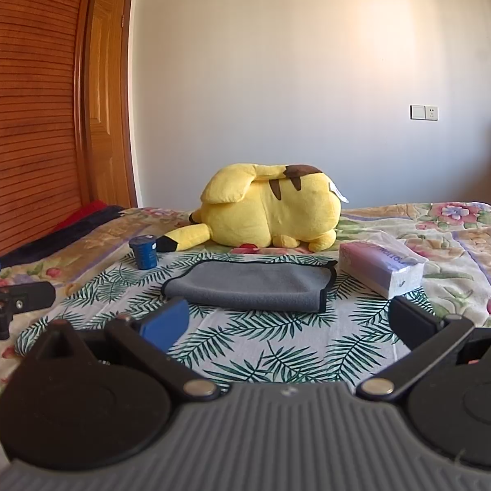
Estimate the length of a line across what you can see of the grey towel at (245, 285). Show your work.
Physical size: about 29.2 cm
Endpoints: (163, 285), (331, 287)
Size in the image = sqrt((331 - 163)^2 + (287 - 285)^2) = 168 px
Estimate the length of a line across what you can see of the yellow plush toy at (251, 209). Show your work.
Physical size: about 21.2 cm
Endpoints: (251, 163), (252, 243)
Size in the image = sqrt((252 - 251)^2 + (243 - 163)^2) = 80 px
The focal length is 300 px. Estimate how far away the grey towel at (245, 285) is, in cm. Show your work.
Distance from the camera = focal length * physical size / size in the image = 300 * 29.2 / 168 = 52.1 cm
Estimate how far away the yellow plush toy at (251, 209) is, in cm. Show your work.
Distance from the camera = focal length * physical size / size in the image = 300 * 21.2 / 80 = 79.5 cm
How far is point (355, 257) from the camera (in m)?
0.546
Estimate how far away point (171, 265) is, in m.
0.630
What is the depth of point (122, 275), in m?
0.580
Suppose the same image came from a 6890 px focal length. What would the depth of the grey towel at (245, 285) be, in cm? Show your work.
Distance from the camera = focal length * physical size / size in the image = 6890 * 29.2 / 168 = 1197.5 cm
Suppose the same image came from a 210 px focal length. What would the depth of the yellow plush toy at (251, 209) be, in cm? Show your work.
Distance from the camera = focal length * physical size / size in the image = 210 * 21.2 / 80 = 55.6 cm
